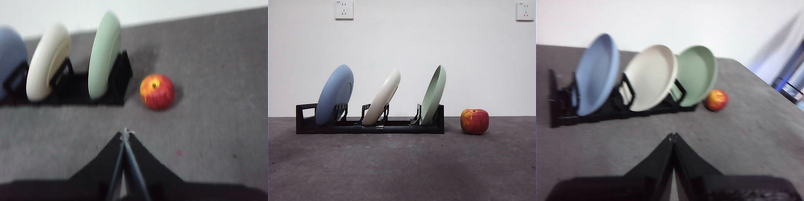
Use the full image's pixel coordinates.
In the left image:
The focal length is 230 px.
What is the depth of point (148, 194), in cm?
7.3
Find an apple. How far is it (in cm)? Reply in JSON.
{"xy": [156, 91], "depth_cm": 45.1}
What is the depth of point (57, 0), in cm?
81.0
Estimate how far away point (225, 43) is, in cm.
60.5
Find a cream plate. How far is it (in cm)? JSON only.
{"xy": [47, 61], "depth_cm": 48.2}
